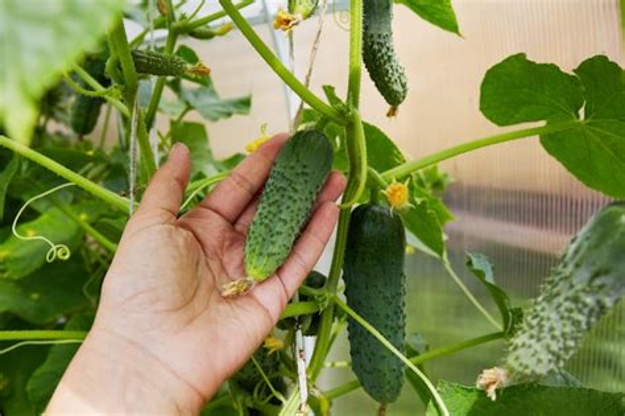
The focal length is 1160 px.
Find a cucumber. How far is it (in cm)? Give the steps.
Location: (377, 299)
Edges: (372, 204), (383, 404)
Apparent size = sqrt((383 - 372)^2 + (404 - 204)^2) = 200 px
Actual size: about 11.6 cm
Depth = focal length * actual size / apparent size = 1160 * 11.6 / 200 = 67.3 cm
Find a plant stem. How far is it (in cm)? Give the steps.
Location: (477, 144)
Edges: (383, 173), (580, 120)
Apparent size = sqrt((580 - 383)^2 + (173 - 120)^2) = 204 px
Actual size: about 12.1 cm
Depth = focal length * actual size / apparent size = 1160 * 12.1 / 204 = 68.8 cm
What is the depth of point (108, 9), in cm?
37.6
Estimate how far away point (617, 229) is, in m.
0.591
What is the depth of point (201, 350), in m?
0.645
